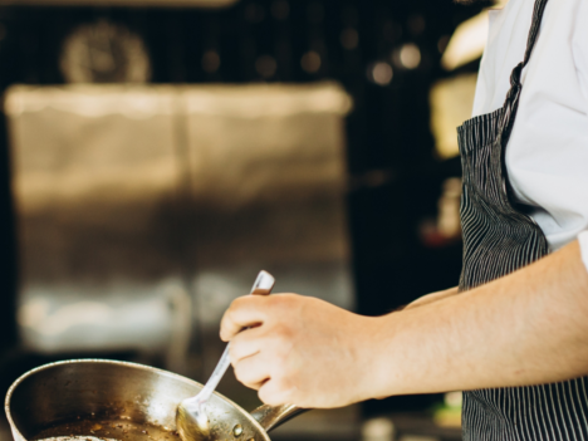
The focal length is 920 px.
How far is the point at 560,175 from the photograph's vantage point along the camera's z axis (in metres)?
1.00

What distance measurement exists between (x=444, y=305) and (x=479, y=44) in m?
2.93

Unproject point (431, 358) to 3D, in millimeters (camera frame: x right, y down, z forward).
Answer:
(120, 122, 826)

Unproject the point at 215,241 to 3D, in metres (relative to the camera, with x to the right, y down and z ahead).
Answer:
(-0.38, 0.10, 4.48)

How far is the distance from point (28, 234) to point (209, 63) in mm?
1255

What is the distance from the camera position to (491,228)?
1148mm

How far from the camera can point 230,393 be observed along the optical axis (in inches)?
161

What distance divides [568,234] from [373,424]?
120 inches

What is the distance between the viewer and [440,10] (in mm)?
4768

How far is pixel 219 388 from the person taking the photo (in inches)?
167

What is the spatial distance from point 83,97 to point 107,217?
58 cm

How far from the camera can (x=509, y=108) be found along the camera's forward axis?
1041mm

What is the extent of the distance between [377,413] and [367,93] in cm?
163

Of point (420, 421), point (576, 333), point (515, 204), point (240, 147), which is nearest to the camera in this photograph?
point (576, 333)

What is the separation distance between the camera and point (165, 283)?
172 inches

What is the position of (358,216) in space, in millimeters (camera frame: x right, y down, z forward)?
(335, -20, 4900)

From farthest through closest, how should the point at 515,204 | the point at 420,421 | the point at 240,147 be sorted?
1. the point at 240,147
2. the point at 420,421
3. the point at 515,204

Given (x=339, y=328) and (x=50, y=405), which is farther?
(x=50, y=405)

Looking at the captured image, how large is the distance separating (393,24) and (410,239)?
1.13 m

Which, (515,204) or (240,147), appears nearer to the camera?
(515,204)

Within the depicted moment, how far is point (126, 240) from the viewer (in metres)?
4.34

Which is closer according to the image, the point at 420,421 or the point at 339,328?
the point at 339,328

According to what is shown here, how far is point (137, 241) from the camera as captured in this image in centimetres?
435
